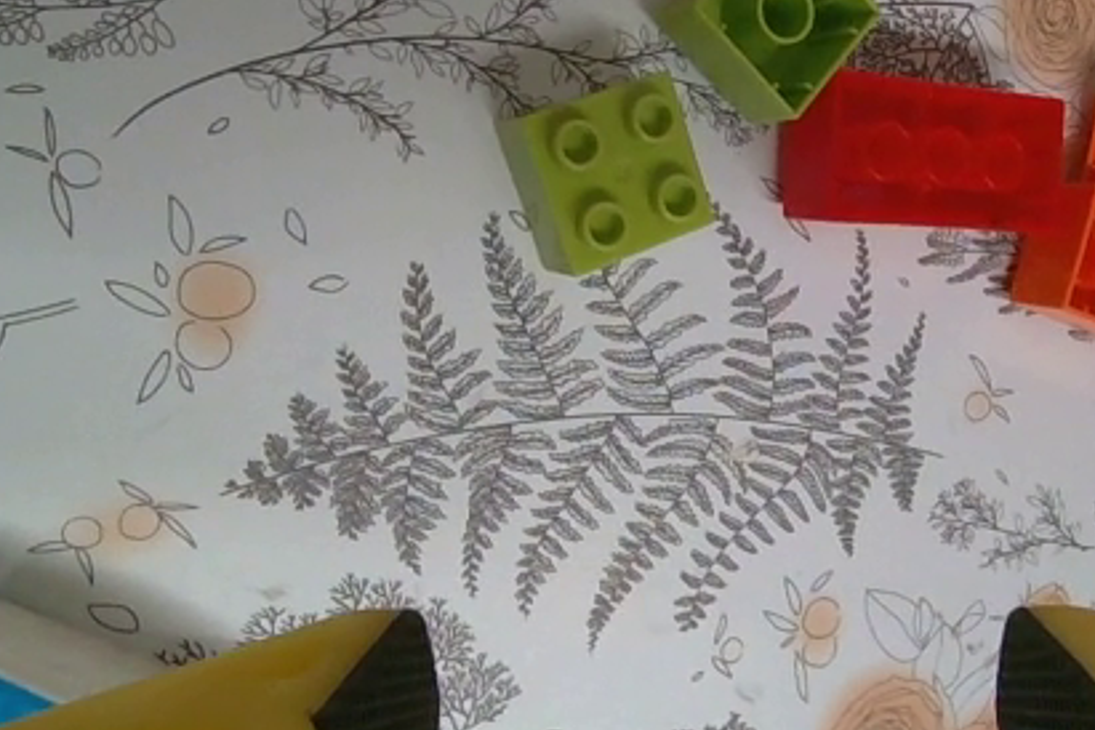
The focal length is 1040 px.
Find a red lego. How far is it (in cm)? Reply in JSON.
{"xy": [904, 153], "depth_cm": 22.4}
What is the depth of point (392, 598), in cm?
20.6
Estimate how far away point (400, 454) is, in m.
0.204
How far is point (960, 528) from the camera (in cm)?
26.8
